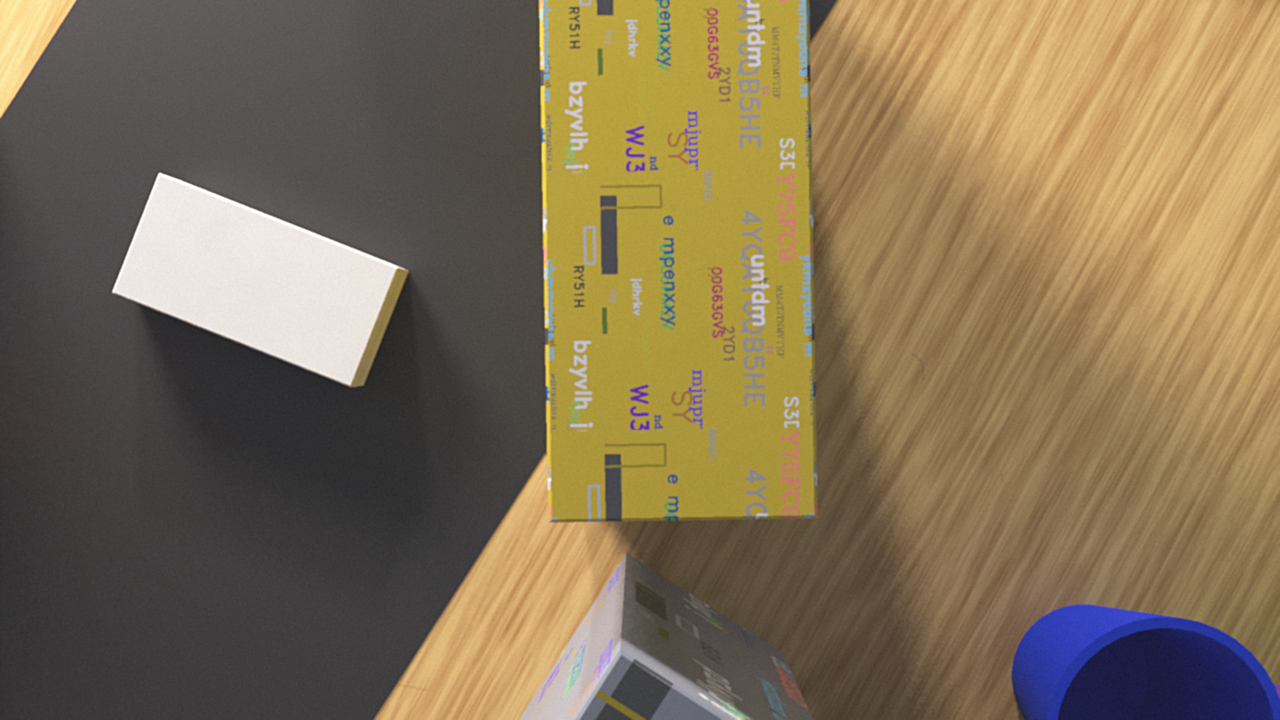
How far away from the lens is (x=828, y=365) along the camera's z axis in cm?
68.5

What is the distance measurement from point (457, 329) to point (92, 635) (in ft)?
0.513

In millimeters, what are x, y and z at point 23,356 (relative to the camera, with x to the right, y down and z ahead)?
(-202, -1, 685)

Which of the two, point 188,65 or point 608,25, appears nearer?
point 608,25

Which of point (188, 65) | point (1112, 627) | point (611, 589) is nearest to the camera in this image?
point (1112, 627)

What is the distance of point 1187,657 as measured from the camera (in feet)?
2.082

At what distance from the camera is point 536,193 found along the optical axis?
0.685 meters

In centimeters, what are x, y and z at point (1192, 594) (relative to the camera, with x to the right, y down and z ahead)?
(18.1, 7.7, 68.6)

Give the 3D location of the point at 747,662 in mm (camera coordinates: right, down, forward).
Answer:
(31, 86, 598)

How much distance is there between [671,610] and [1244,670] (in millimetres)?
162

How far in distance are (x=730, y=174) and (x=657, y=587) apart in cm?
19.8

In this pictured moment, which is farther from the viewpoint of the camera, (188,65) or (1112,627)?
(188,65)

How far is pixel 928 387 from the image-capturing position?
686 millimetres

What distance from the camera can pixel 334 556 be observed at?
686 millimetres

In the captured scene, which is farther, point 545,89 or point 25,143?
point 25,143

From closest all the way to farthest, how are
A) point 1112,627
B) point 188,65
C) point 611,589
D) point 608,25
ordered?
1. point 608,25
2. point 1112,627
3. point 611,589
4. point 188,65

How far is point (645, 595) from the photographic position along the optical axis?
23.67 inches

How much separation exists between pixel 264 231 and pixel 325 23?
0.254 ft

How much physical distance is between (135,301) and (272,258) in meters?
0.045

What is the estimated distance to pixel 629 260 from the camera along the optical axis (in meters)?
0.480

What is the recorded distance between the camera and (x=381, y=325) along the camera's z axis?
0.670m

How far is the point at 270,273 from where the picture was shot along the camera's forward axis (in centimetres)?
65.5

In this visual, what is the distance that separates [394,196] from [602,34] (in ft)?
0.716
